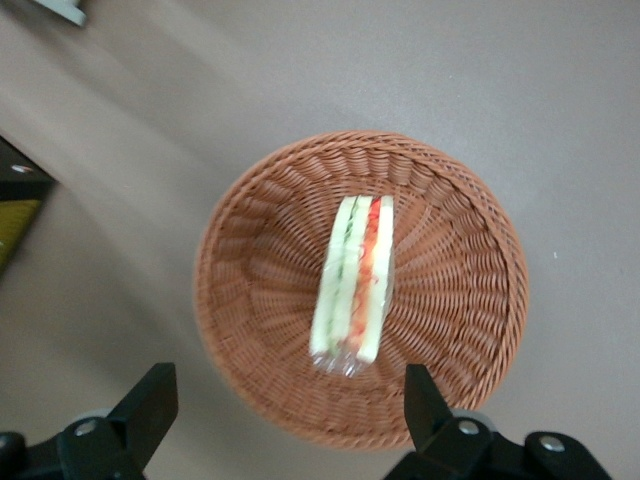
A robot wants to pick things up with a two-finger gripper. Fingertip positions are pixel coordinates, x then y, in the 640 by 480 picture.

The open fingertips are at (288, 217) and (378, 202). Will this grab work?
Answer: No

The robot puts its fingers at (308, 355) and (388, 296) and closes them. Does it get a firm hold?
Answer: No

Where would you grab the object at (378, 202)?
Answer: [[310, 295], [391, 315]]

